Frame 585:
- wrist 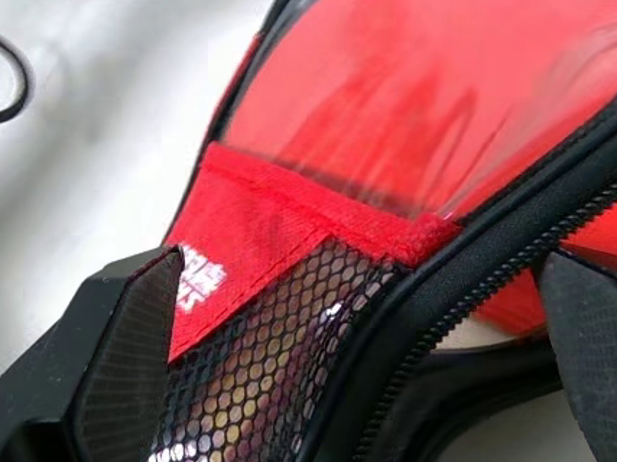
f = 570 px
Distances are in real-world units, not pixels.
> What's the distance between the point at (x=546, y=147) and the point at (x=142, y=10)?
30.1 cm
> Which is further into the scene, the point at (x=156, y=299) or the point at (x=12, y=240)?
the point at (x=12, y=240)
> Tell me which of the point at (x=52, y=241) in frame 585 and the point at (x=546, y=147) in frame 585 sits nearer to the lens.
the point at (x=546, y=147) in frame 585
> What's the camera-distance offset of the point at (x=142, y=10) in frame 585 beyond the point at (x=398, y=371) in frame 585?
24.2 cm
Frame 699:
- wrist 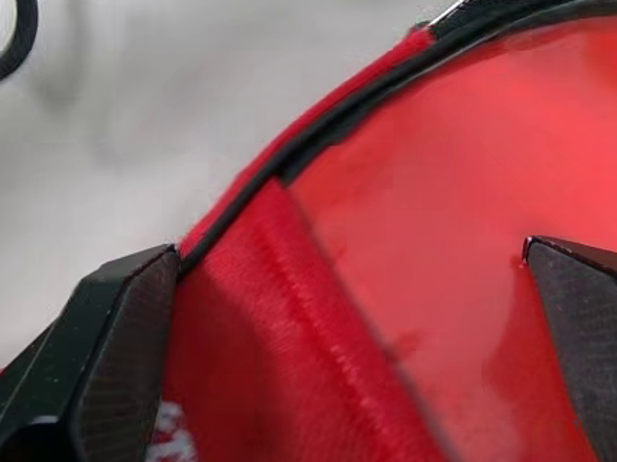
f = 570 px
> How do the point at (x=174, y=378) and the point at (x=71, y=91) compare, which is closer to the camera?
the point at (x=174, y=378)
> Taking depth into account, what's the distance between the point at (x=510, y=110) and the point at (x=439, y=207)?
2.6 cm
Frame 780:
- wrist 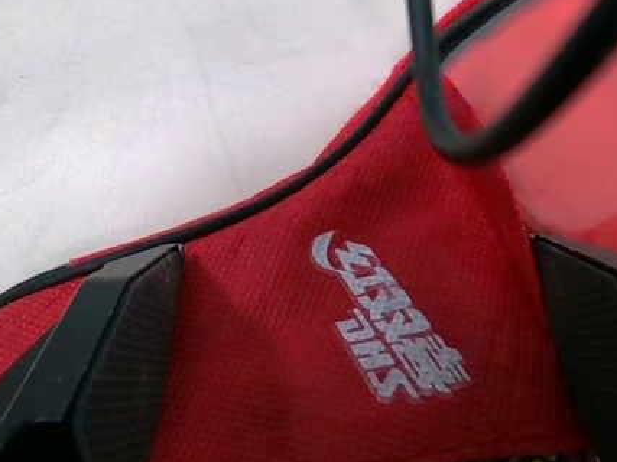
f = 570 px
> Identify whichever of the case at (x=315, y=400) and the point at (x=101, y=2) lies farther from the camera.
the point at (x=101, y=2)
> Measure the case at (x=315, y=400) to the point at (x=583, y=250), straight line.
4.6 cm
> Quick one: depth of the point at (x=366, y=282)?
9.9 cm
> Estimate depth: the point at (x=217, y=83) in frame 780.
15.4 cm
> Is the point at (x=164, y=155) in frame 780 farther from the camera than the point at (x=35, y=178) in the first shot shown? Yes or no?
no
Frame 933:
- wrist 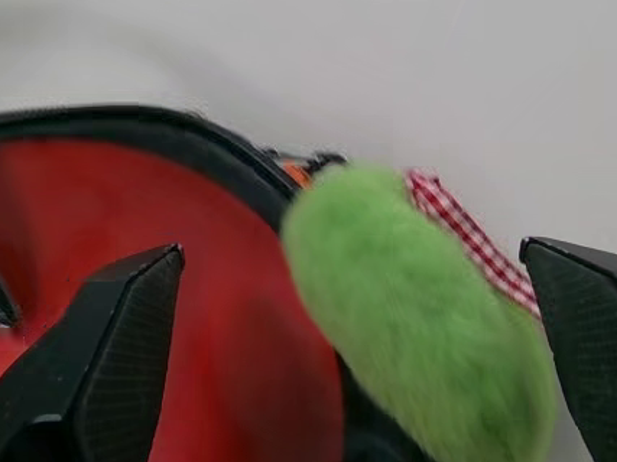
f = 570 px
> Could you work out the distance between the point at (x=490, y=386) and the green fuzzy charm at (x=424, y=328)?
1.4 cm
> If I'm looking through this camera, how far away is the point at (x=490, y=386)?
9.7 cm
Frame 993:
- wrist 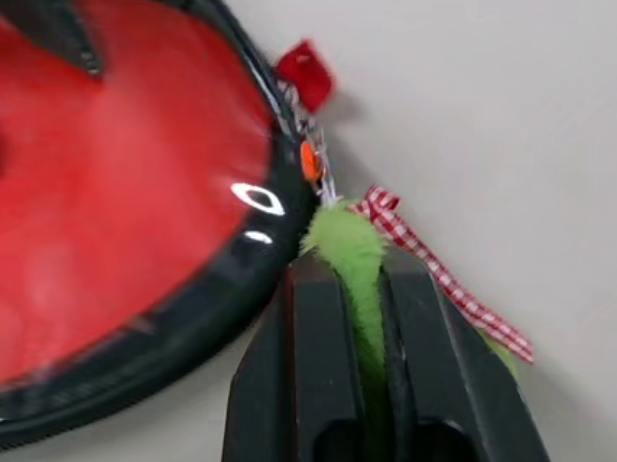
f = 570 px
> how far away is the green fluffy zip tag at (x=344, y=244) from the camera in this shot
9.1 cm
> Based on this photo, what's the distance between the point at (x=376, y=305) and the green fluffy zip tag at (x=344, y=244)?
1.6 cm
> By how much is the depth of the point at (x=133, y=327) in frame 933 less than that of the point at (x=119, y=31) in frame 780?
8.5 cm
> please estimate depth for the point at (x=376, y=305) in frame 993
7.8 cm
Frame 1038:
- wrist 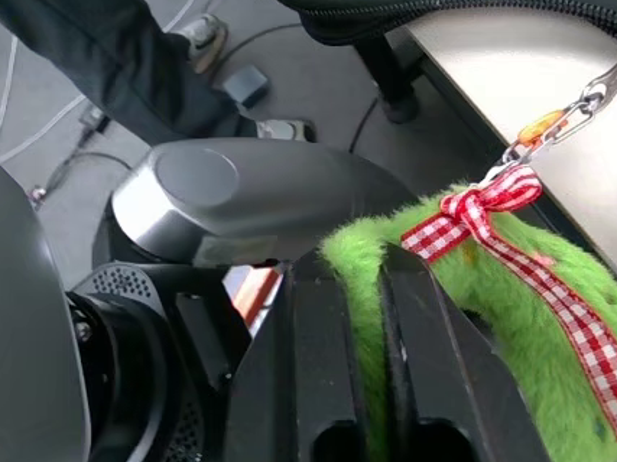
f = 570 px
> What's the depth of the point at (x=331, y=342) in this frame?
6.9 cm
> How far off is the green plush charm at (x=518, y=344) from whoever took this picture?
9.7 cm
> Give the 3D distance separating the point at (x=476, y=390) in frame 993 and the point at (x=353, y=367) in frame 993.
1.4 cm
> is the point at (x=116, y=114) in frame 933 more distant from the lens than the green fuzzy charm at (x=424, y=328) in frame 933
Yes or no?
yes
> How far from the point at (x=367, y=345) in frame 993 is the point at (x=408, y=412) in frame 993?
1.2 cm
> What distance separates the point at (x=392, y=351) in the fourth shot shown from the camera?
10.3 cm
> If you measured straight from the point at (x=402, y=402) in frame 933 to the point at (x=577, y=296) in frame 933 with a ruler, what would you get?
3.5 cm
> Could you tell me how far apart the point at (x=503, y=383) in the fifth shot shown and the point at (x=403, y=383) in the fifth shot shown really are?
1.2 cm
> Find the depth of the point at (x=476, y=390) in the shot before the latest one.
6.5 cm
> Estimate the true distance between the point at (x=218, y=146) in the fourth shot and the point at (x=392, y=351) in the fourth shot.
6.8 cm
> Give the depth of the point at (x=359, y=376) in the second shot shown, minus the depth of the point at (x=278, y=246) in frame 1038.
-29.7 cm
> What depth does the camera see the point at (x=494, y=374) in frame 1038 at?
6.8 cm
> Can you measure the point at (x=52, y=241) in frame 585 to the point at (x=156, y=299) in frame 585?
21.7 cm
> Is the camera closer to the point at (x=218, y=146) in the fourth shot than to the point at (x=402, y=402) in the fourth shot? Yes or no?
no
